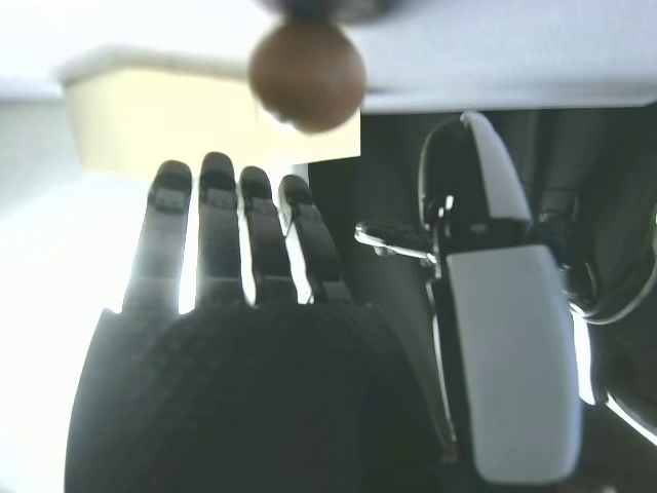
What is the distance between the camera and the spot at pixel column 191, row 144 in m?
0.226 m
How far does the spot at pixel column 411, row 200 lie from the point of view of this shot in m?
0.788 m
How much farther from the camera is the spot at pixel column 338, row 232 than the spot at pixel column 277, row 145 in m?
0.570 m
